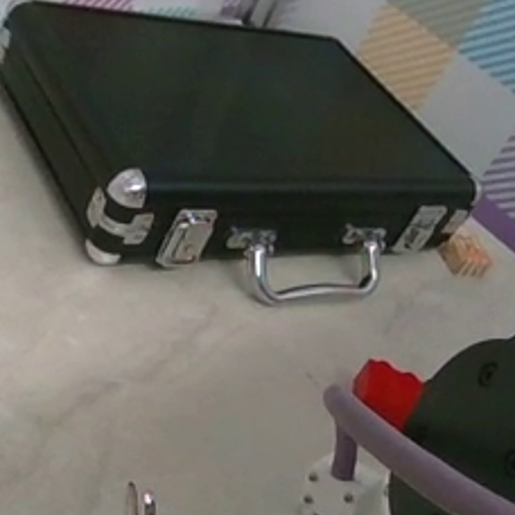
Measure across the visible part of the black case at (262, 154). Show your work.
Physical size ≈ 31.3 cm
Endpoints: (25, 127), (474, 178)
Apparent size = √((474 - 25)² + (178 - 127)²) = 452 px
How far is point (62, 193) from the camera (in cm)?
56.0
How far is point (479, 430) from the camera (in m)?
0.205
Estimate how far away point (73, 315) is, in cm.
48.1
